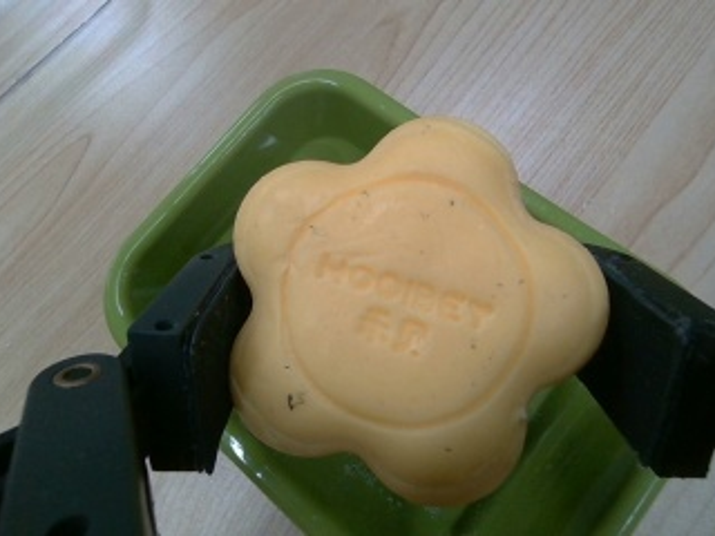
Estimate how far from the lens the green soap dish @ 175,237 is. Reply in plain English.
The camera is 12.5 cm from the green soap dish @ 175,237.

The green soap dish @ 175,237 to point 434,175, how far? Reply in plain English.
approx 8.3 cm

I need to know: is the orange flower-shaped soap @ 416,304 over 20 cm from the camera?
Nope.

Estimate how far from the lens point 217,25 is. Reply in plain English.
18.4 cm.

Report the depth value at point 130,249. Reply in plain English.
I'd say 12.0 cm.

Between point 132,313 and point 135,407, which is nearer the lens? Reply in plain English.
Point 135,407 is closest.

